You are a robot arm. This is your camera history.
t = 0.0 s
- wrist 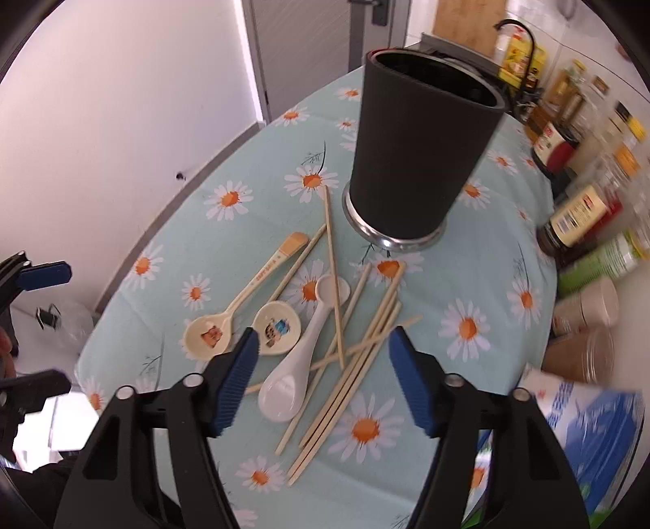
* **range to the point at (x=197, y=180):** 1403 mm
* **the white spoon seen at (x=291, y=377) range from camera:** 164 mm
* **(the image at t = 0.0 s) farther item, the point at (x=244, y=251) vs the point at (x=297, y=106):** the point at (x=297, y=106)
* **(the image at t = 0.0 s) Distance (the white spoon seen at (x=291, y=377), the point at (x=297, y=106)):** 384 mm
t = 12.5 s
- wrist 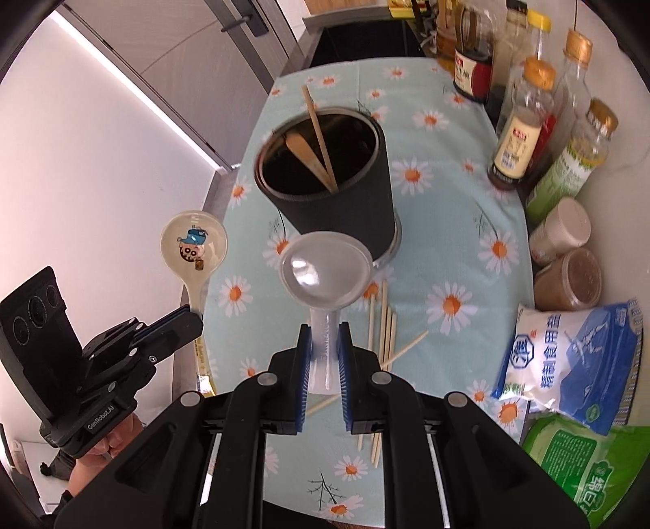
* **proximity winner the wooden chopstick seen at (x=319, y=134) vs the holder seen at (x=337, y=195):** the holder
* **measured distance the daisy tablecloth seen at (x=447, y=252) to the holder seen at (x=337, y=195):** 187 mm
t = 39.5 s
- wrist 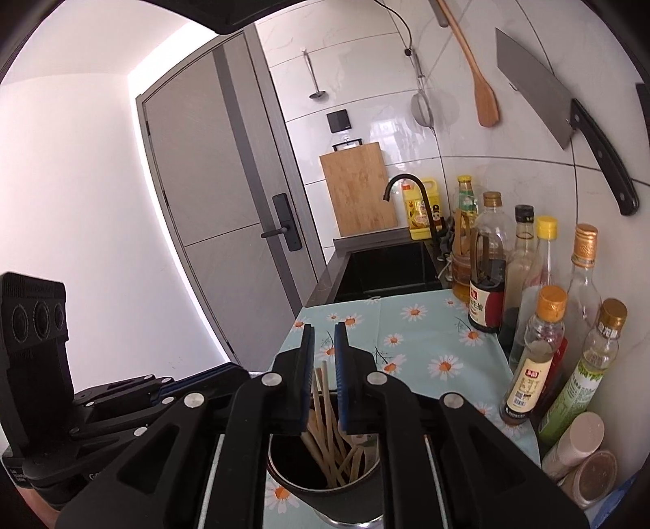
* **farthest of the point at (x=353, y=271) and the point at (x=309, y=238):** the point at (x=309, y=238)
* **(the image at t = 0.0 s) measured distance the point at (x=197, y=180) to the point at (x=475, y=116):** 1657 mm
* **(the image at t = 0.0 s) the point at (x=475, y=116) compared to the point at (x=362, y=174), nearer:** the point at (x=475, y=116)
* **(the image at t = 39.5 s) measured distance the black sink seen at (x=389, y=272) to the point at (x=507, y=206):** 653 mm
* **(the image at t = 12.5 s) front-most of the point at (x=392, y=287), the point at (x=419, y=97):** the point at (x=392, y=287)
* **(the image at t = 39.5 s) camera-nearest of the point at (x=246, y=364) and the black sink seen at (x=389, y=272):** the black sink seen at (x=389, y=272)
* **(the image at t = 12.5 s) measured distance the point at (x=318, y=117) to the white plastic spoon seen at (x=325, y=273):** 156 mm
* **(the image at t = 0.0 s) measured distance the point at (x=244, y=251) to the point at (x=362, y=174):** 127 mm
